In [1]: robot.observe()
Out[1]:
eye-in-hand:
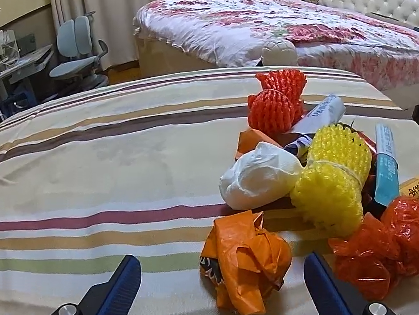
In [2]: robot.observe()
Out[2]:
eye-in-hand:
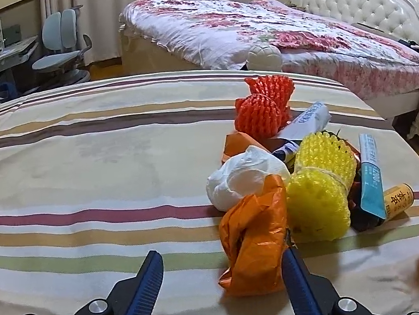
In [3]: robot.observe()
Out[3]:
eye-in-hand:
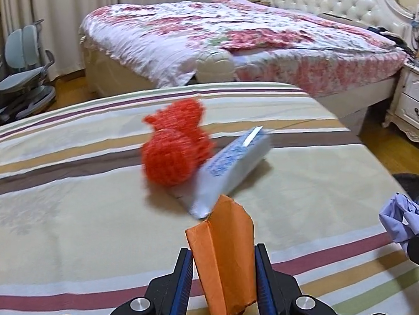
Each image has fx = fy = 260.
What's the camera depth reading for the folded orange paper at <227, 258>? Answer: around 10.6 cm
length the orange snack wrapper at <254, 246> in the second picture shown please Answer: around 5.4 cm
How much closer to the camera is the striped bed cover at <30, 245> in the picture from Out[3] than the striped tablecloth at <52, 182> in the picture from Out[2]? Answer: 3.6 cm
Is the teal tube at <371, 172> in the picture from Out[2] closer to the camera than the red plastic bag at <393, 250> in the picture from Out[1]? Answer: nope
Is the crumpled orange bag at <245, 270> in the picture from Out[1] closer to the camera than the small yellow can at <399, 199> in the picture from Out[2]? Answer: yep
